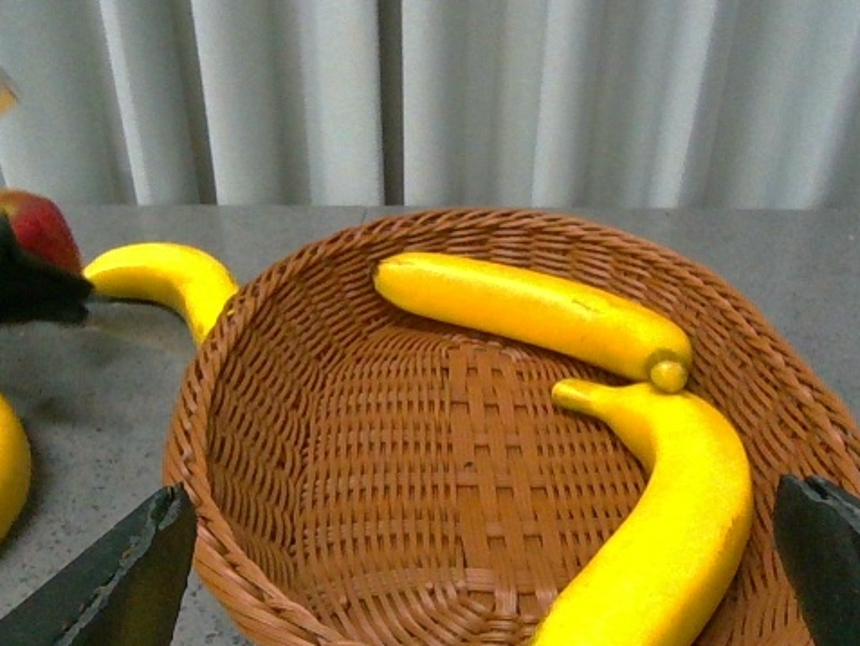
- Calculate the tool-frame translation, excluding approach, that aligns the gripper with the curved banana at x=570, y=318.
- You'd move 7.7 centimetres right and 10.9 centimetres down.
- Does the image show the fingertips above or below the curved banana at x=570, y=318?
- In the image, the fingertips are below the curved banana at x=570, y=318.
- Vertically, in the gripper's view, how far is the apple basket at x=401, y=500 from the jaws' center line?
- Moving 14.4 centimetres down aligns it.
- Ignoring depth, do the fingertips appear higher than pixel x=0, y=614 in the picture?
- Yes.
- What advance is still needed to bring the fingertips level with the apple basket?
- That'd be 15.5 centimetres.
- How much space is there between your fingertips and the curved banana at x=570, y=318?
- I estimate 28.6 centimetres.
